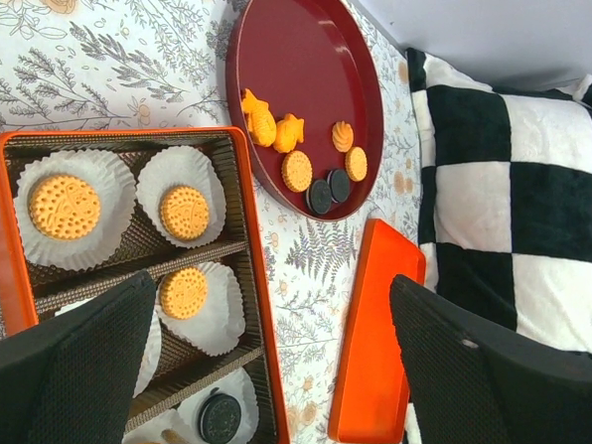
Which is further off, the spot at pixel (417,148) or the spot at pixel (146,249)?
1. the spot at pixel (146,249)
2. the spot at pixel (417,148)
2
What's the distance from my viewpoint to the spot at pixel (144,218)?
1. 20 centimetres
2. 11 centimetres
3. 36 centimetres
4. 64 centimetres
3
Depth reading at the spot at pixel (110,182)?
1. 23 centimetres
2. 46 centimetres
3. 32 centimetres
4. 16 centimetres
3
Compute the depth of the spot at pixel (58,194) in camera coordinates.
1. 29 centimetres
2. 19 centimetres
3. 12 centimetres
1
